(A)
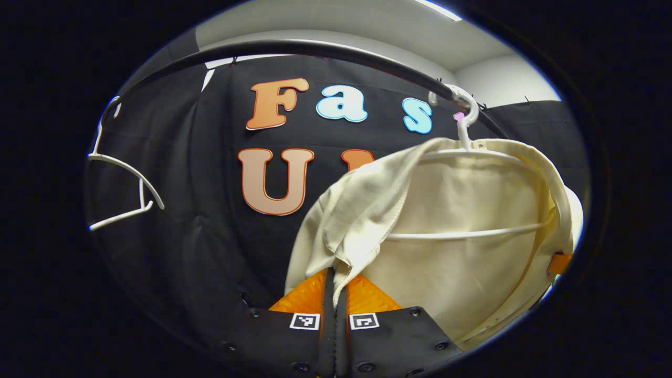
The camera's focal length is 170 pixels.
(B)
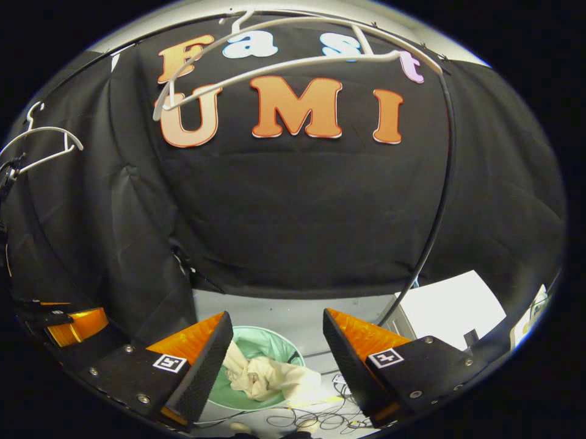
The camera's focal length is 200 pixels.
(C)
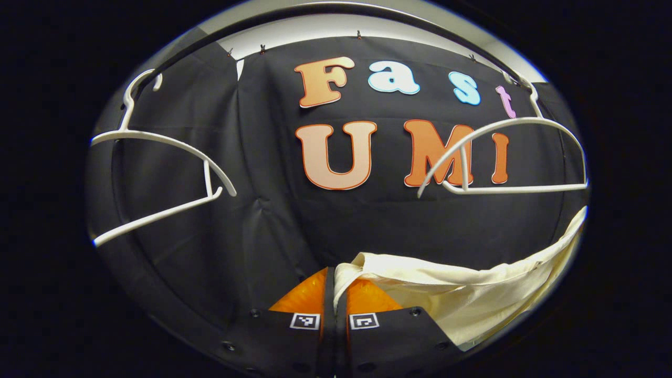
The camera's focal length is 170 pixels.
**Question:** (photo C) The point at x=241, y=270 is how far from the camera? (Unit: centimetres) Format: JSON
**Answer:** {"value_cm": 54}

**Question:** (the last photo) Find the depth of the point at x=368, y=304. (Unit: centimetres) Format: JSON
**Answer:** {"value_cm": 8}

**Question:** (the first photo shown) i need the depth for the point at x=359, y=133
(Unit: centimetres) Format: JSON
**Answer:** {"value_cm": 71}

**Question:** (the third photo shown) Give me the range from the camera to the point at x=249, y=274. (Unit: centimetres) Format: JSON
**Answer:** {"value_cm": 57}

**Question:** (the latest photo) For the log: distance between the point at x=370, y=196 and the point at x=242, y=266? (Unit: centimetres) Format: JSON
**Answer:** {"value_cm": 65}

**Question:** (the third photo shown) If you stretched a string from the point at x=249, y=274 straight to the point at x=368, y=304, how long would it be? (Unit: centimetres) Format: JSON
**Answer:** {"value_cm": 72}

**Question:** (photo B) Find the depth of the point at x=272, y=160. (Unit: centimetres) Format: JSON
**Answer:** {"value_cm": 77}

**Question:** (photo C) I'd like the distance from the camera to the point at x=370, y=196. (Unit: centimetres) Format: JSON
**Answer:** {"value_cm": 71}

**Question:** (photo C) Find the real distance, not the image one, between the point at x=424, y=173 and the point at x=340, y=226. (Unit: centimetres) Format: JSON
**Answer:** {"value_cm": 47}

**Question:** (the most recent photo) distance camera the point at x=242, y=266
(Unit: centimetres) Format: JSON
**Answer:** {"value_cm": 56}

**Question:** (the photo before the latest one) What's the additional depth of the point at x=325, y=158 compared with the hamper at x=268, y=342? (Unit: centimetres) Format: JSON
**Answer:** {"value_cm": 24}

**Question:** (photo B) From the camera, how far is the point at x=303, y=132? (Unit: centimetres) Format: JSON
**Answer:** {"value_cm": 72}

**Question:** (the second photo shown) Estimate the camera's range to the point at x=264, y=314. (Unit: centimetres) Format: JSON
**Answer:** {"value_cm": 108}

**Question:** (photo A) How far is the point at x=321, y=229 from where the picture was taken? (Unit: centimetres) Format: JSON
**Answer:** {"value_cm": 16}

